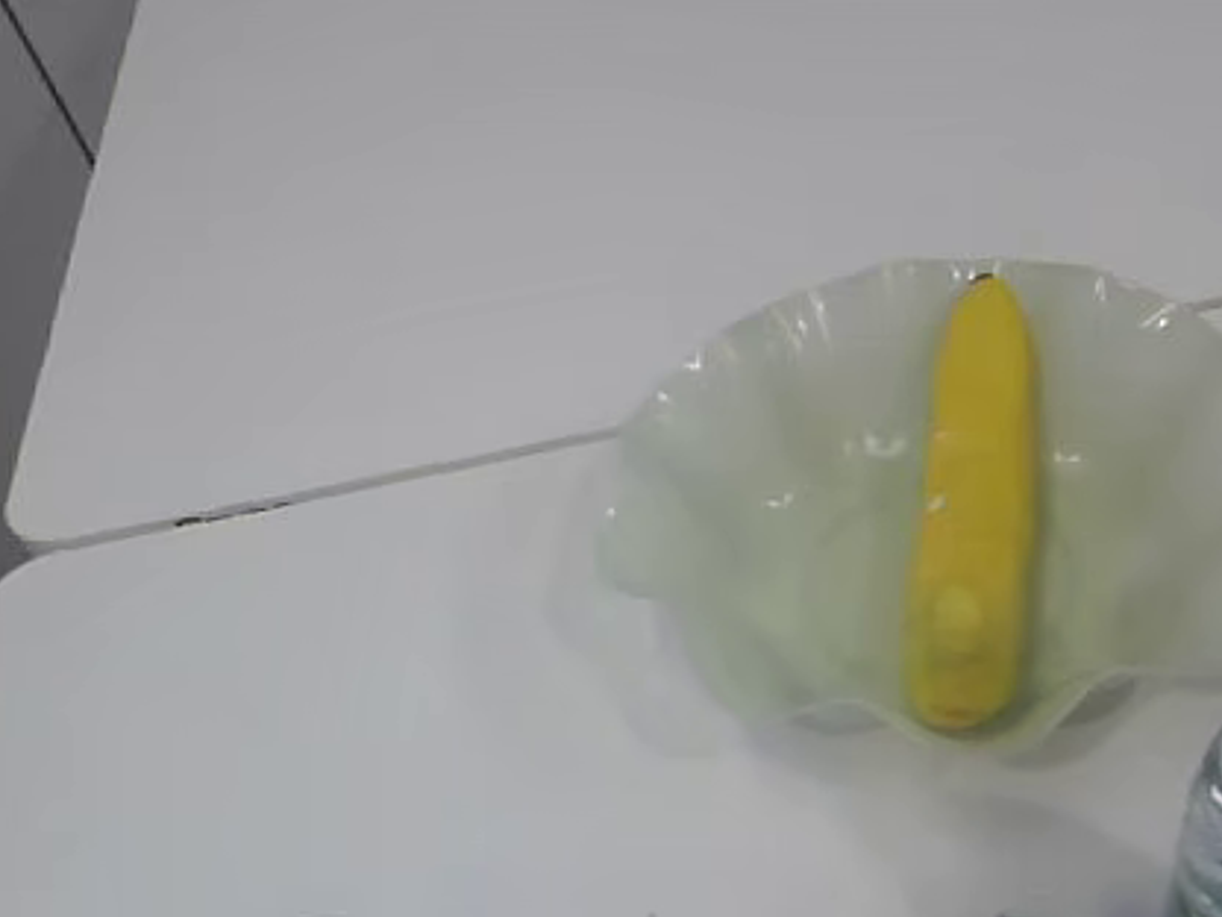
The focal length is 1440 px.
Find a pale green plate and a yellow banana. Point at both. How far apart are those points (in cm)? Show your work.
Pale green plate: pixel (768, 489), depth ≈ 52.4 cm
Yellow banana: pixel (976, 477), depth ≈ 47.0 cm
Gap in the image plane ≈ 6.2 cm
Depth gap = 52.4 - 47.0 = 5.4 cm
Distance = sqrt(gap in the image plane^2 + depth gap^2) = sqrt(6.2^2 + 5.4^2) = 8.2 cm
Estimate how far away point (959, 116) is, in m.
0.671
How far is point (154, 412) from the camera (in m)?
0.649
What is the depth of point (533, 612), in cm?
52.8
